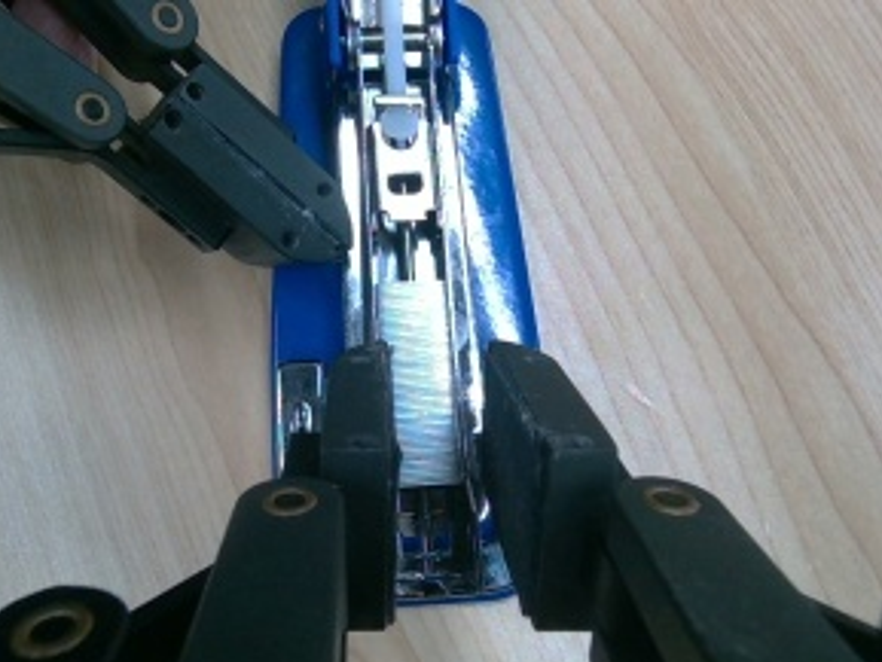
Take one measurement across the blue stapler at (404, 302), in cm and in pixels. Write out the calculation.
True size ≈ 5.4 cm
Opposite edges: (276, 302), (529, 302)
Size in the image = 529 − 276 = 253 px
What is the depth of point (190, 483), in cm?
14.3
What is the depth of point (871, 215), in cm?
16.0
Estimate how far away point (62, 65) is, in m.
0.096
